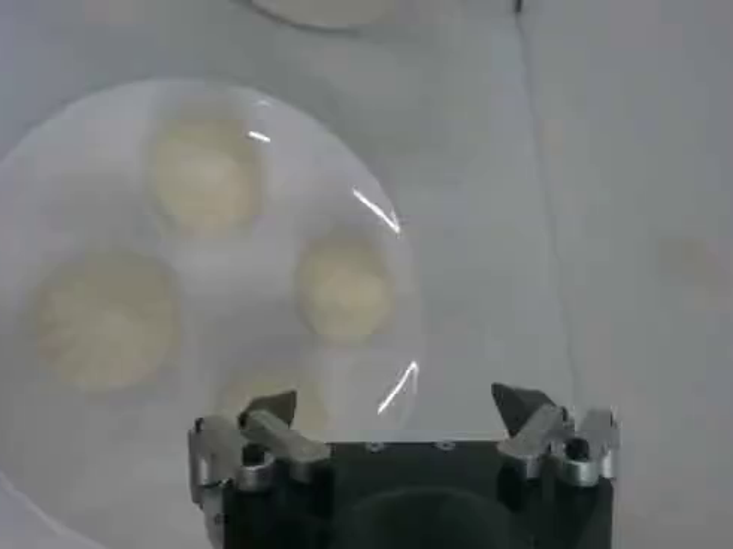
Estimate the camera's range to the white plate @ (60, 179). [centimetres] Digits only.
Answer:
28.4
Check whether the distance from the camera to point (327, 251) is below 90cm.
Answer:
yes
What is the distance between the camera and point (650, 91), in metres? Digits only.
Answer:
0.505
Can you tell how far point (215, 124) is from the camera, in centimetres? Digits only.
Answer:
34.4
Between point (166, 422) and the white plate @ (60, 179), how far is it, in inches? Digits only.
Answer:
6.2
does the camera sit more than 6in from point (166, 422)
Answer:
yes
